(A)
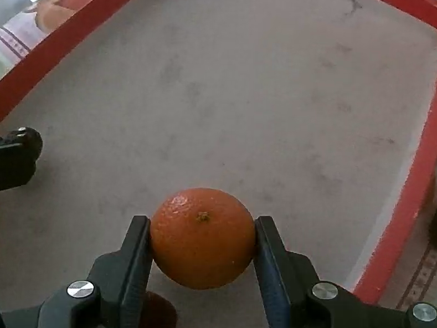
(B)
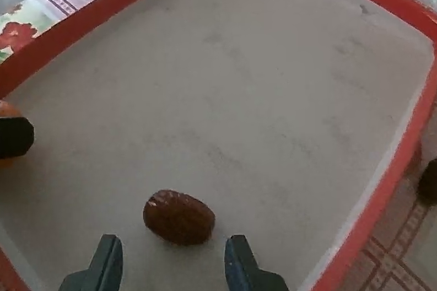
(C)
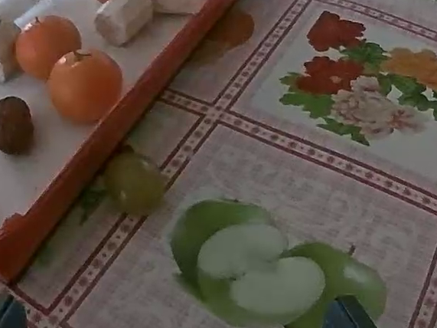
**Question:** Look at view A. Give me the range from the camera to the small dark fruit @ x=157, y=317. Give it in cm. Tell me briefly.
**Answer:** Roughly 10.9 centimetres from the viewpoint.

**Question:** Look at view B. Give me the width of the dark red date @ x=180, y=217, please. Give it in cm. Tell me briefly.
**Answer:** 2.9 centimetres, roughly.

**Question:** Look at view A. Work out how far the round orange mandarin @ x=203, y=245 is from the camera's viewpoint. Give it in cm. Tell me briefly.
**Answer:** It's 10.1 centimetres away.

